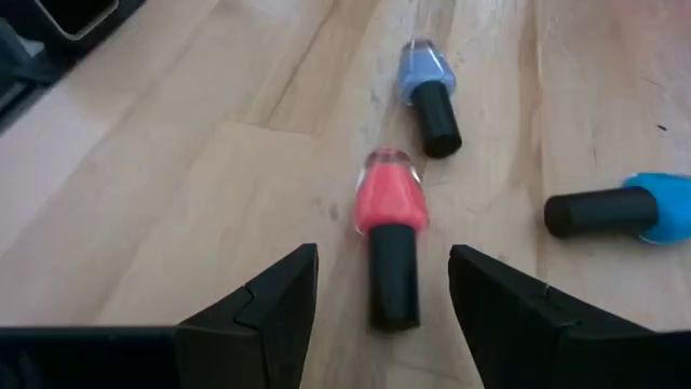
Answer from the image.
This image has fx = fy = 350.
The blue bottle near (644, 209) is, relative to the gripper in this image, on the right.
The translation of the blue bottle near (644, 209) that puts it where the pink nail polish bottle near (392, 217) is, in camera coordinates, is 9 centimetres to the left, 0 centimetres down and 0 centimetres back.
